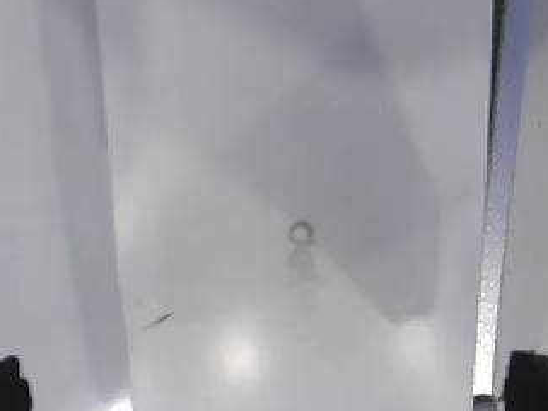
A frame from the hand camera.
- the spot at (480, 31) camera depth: 13.2 centimetres
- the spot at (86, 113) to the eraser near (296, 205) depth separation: 2.9 centimetres
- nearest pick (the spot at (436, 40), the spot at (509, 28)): the spot at (436, 40)
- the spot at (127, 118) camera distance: 13.3 centimetres
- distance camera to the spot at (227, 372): 14.5 centimetres
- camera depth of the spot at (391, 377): 14.7 centimetres
